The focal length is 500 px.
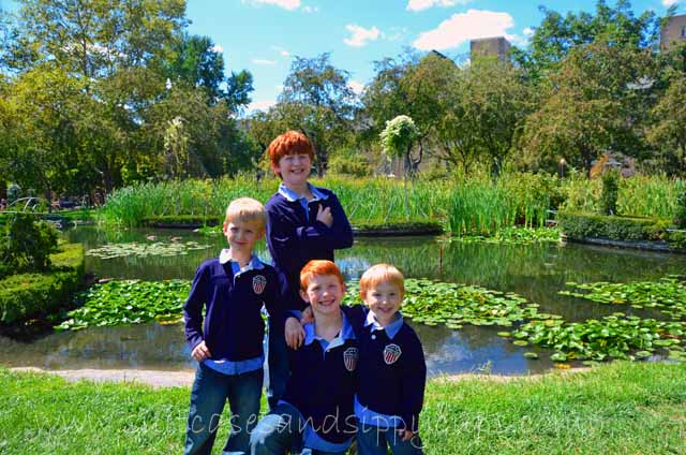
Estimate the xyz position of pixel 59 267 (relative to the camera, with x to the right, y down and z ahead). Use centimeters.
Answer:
(-394, 56, 691)

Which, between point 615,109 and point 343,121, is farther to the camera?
point 343,121

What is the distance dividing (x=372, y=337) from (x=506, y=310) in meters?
4.30

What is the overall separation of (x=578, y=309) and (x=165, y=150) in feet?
75.7

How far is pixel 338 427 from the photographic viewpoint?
6.55 ft

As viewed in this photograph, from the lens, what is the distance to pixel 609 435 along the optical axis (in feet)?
8.39

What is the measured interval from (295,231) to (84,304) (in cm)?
530

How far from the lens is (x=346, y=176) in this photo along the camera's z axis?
2189 cm

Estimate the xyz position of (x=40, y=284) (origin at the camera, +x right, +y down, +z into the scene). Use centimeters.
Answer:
(-359, 68, 590)

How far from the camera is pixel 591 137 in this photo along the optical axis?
2039 centimetres

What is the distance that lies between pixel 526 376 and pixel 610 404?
1051mm

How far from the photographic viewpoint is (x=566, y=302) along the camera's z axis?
6.46m

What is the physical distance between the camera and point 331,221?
2262 mm

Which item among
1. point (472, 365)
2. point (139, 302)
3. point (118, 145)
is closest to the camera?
point (472, 365)

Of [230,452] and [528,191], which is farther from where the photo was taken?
[528,191]

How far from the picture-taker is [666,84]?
74.0 ft

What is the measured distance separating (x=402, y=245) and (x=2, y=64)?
2533 cm

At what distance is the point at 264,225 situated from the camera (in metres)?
2.30

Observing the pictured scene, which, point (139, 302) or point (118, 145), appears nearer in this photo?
point (139, 302)

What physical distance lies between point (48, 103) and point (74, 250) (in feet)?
62.6

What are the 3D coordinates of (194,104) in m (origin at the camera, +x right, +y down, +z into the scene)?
(-8.20, -6.78, 27.47)

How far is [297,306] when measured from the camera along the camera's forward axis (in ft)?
7.37

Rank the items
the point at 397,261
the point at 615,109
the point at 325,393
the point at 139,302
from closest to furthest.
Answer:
the point at 325,393 < the point at 139,302 < the point at 397,261 < the point at 615,109
